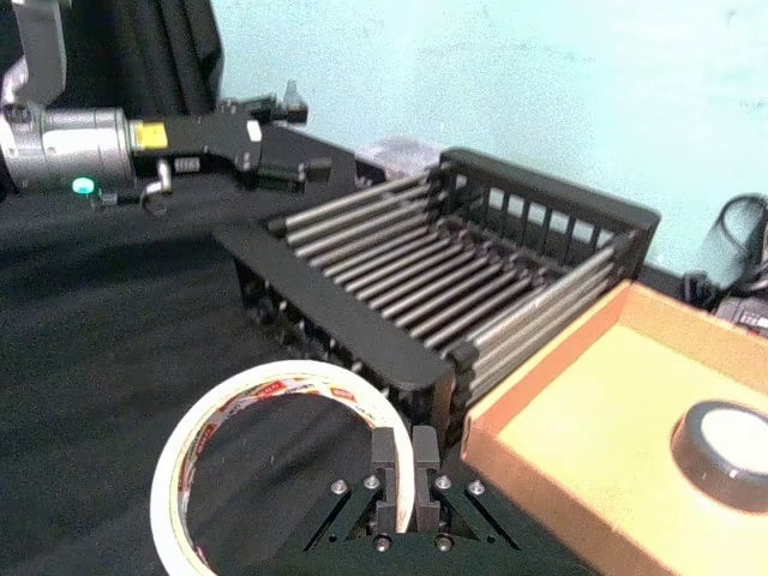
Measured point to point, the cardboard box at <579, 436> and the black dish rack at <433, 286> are 17cm apart.
